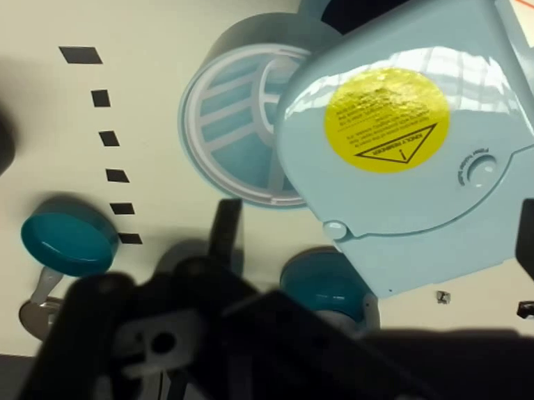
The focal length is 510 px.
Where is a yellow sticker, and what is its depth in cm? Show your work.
Location: (387, 120)
Endpoints: (324, 120), (449, 120)
Size in pixels = 449 - 324 = 125 px
Actual size ≈ 6.4 cm
Depth = focal length · actual size / size in pixels = 510 · 6.4 / 125 = 26.1 cm
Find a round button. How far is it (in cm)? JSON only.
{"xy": [482, 171], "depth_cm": 27.7}
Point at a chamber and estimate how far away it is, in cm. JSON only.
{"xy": [234, 129], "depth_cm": 33.2}
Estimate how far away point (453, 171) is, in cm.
28.0
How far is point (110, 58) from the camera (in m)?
0.496
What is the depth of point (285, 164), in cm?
29.5
